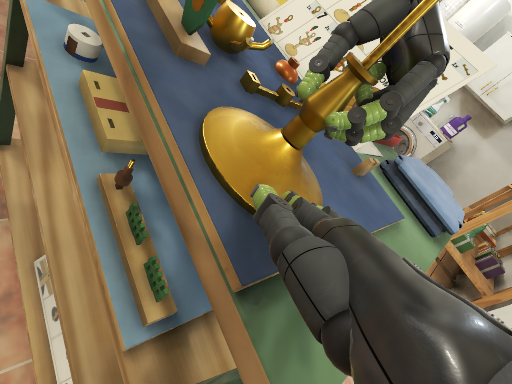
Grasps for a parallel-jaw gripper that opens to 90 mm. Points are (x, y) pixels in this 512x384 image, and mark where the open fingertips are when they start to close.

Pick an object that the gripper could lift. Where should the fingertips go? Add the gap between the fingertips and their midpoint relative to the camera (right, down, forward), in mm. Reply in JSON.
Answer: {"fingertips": [[107, 171], [142, 178]], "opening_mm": 46, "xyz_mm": [-183, -23, 389]}

